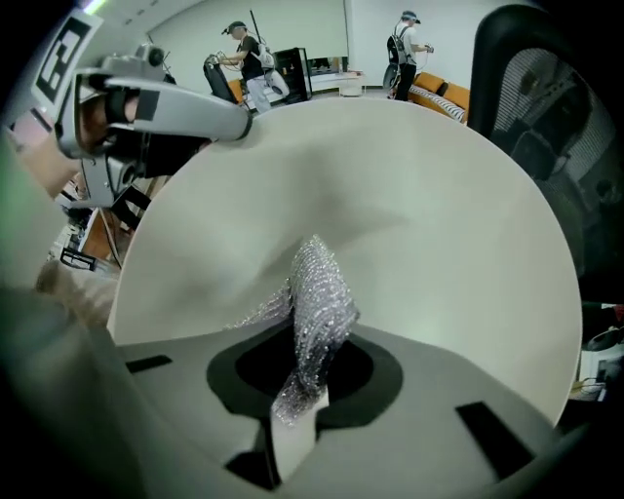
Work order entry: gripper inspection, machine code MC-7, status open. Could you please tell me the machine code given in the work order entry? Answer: MC-7
What is the distance between the camera and the point at (390, 282) (millimetres)? Answer: 120 millimetres.
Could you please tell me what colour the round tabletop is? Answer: The round tabletop is off-white.
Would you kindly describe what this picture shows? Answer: A fisheye view from a gripper shows it holding a sparkly piece of material over a round table, with another gripper-like device at the left and two people wearing caps and backpacks in the background.
